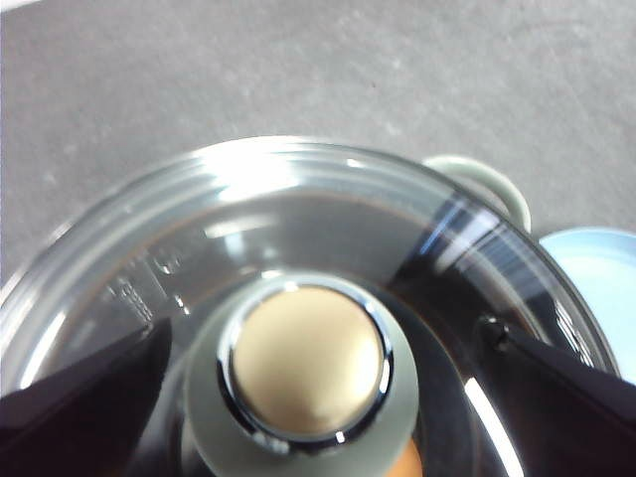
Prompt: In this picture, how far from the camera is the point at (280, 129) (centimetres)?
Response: I'd say 40.6 cm.

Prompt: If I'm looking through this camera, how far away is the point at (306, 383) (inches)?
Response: 4.6 in or so.

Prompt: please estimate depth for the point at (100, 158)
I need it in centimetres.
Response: Around 37.7 cm.

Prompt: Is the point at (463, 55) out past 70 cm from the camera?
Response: no

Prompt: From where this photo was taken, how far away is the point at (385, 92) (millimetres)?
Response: Maybe 437 mm.

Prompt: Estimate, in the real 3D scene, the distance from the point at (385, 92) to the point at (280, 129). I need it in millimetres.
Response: Around 111 mm.

